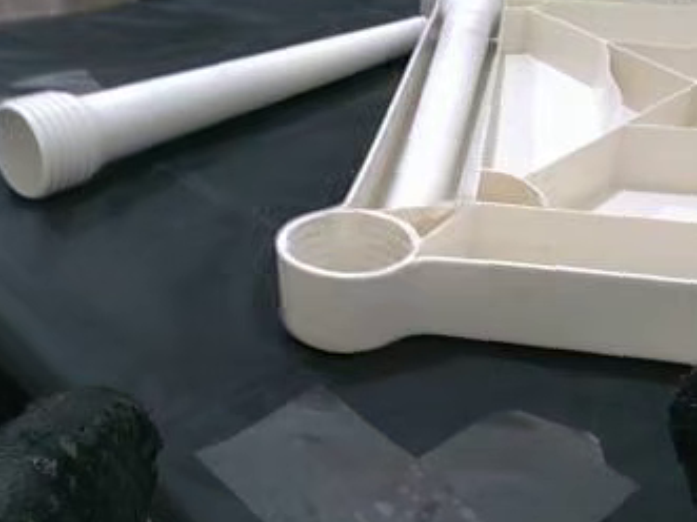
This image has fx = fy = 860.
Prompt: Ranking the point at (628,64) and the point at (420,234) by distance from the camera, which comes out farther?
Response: The point at (628,64).

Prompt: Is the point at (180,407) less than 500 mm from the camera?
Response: Yep.

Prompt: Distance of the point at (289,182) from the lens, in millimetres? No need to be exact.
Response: 451 mm.

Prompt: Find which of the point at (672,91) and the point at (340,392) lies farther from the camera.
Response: The point at (672,91).

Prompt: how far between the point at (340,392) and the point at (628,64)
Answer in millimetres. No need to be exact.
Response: 322 mm.

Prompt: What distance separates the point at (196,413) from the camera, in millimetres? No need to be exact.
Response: 298 mm.

